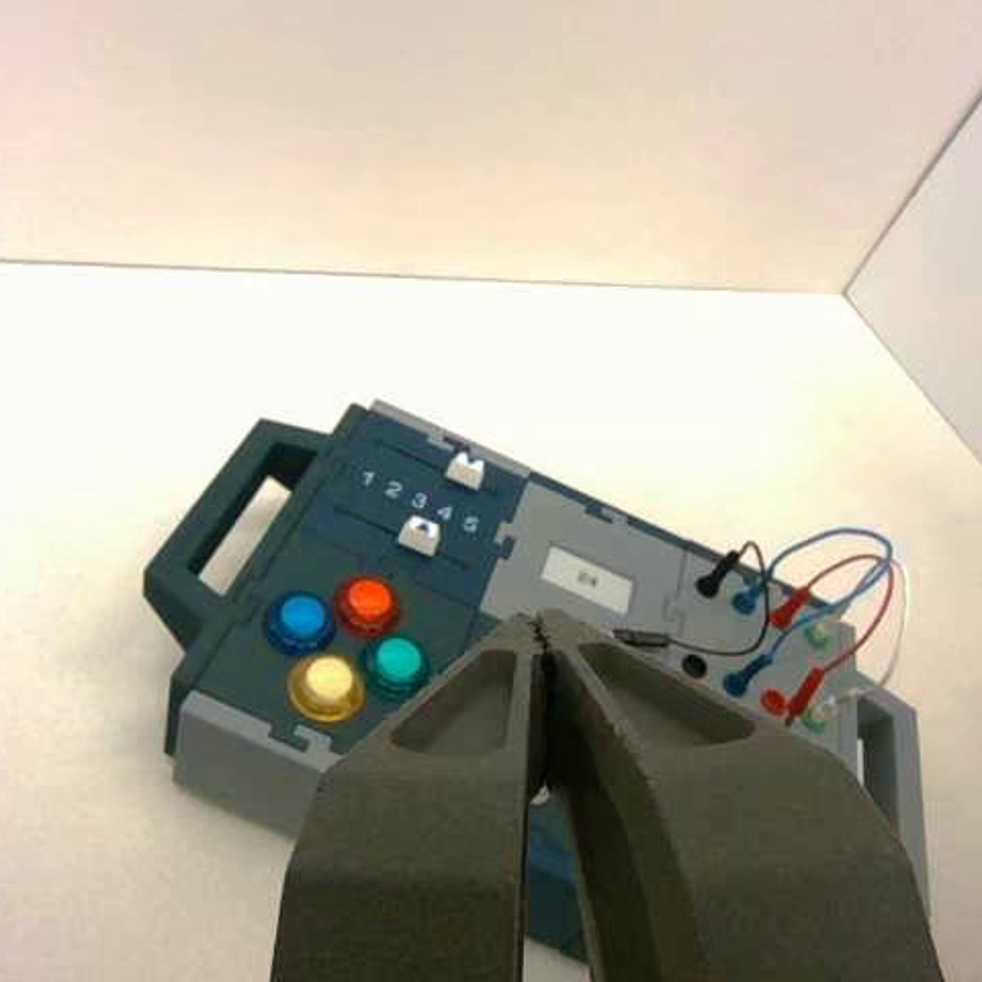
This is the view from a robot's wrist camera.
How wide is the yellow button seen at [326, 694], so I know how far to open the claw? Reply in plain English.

1.2 inches or so.

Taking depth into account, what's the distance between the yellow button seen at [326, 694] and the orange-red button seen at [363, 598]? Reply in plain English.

Around 2.1 inches, point to point.

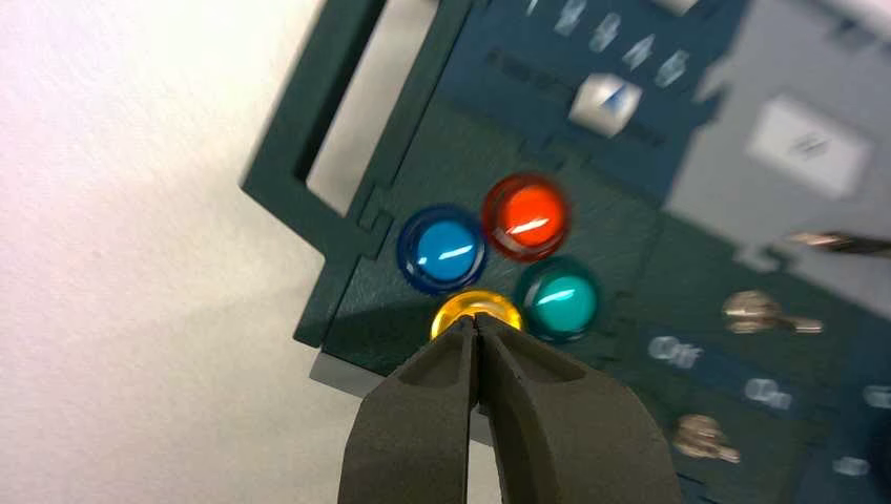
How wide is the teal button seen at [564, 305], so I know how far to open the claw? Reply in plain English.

0.9 inches or so.

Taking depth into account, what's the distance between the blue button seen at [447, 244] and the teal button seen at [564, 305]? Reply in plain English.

Around 1.9 inches, point to point.

